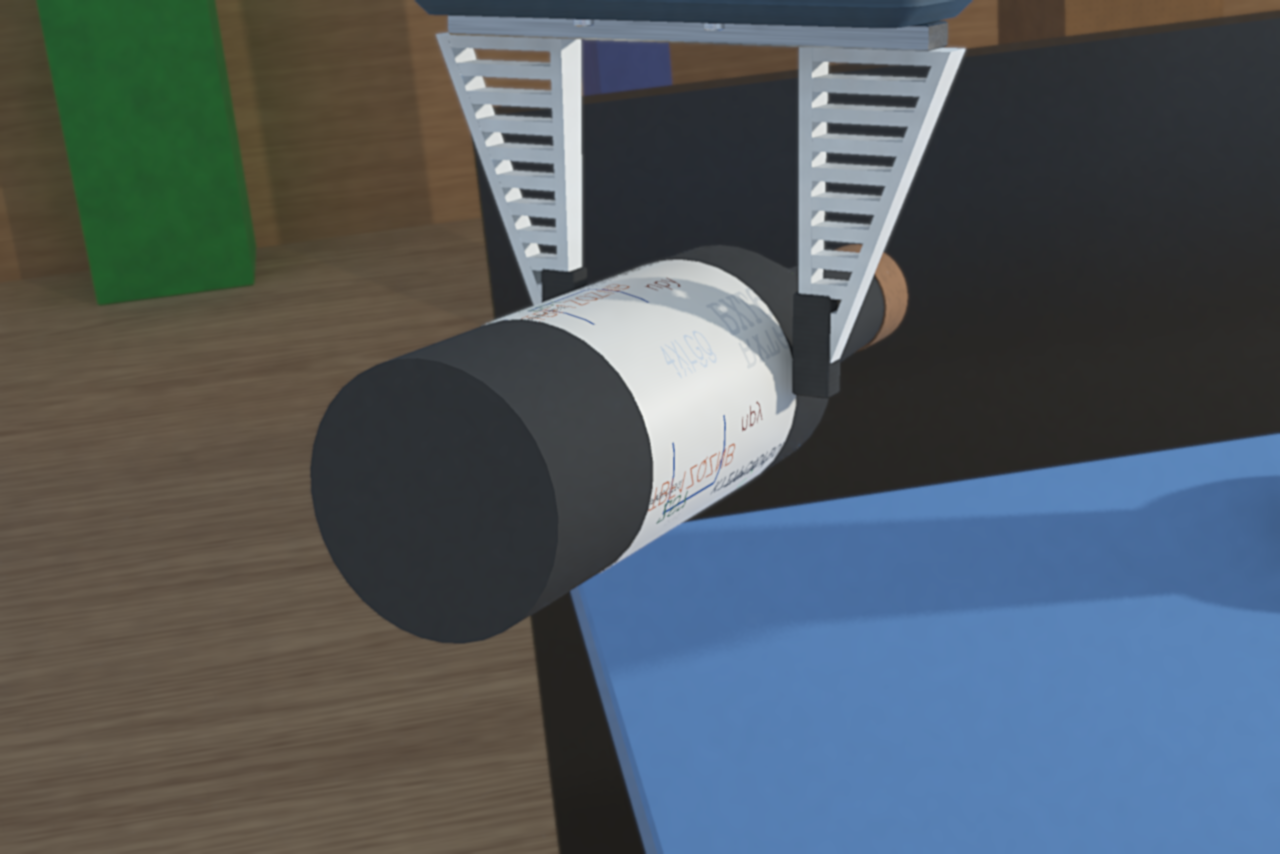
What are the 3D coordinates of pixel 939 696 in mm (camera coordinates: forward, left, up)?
(830, -123, -110)

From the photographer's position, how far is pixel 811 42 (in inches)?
18.23

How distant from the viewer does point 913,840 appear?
73.9cm

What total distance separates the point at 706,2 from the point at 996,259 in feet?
2.488

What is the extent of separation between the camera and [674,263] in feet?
1.624

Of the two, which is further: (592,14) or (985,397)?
(985,397)

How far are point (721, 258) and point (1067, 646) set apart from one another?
0.412 m

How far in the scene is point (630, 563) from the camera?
0.966 m

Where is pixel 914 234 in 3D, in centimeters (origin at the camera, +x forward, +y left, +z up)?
(117.1, -15.9, 11.1)

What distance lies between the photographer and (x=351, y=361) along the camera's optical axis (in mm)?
3002

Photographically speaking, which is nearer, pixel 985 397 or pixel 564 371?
pixel 564 371

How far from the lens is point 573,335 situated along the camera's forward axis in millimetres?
430

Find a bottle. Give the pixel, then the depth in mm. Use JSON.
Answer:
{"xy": [566, 436], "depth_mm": 402}

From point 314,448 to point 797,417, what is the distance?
0.435ft

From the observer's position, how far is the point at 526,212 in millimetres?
513

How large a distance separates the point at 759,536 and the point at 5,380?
2.314 meters

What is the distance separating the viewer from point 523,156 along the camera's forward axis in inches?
20.06
